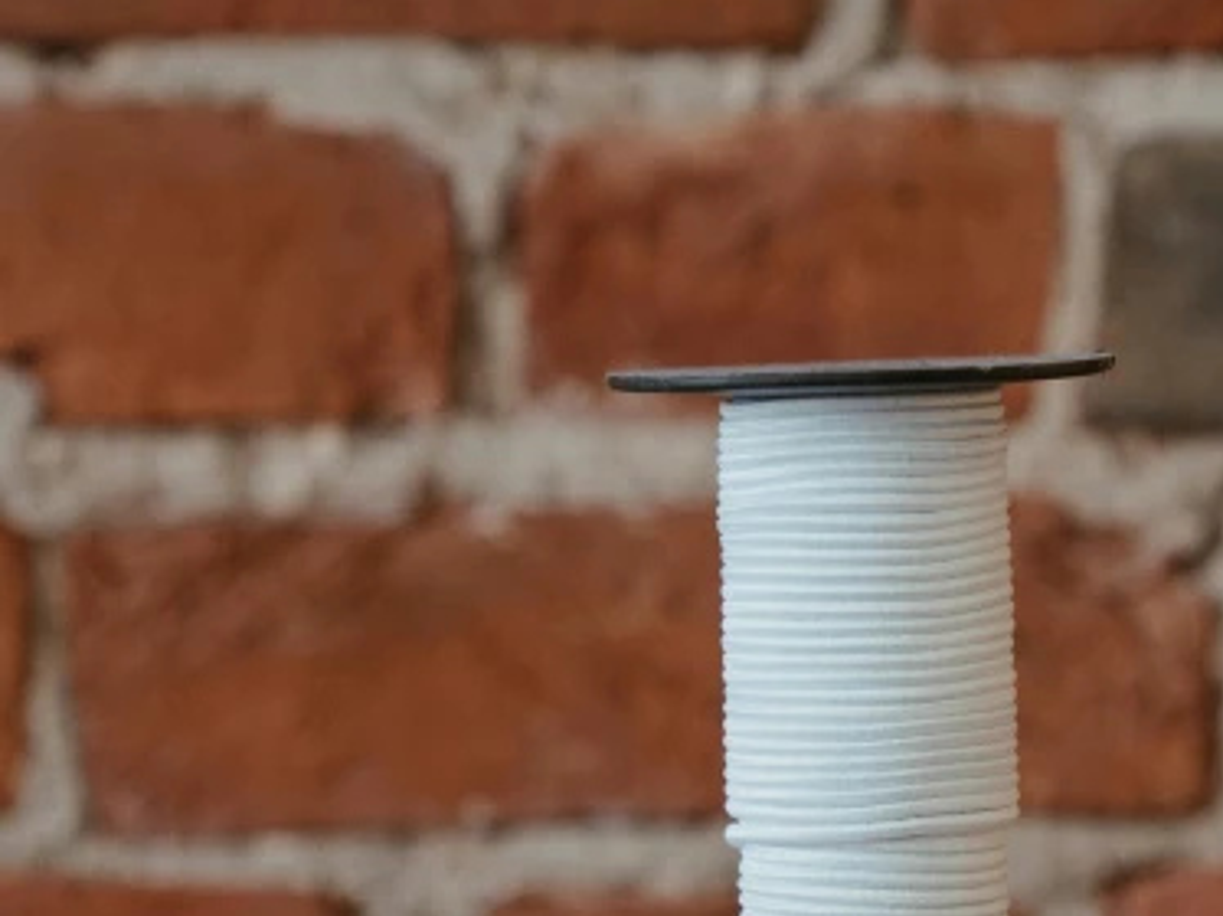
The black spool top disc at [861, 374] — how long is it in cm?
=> 8.0
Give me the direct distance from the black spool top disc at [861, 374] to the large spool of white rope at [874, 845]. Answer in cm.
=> 7.7
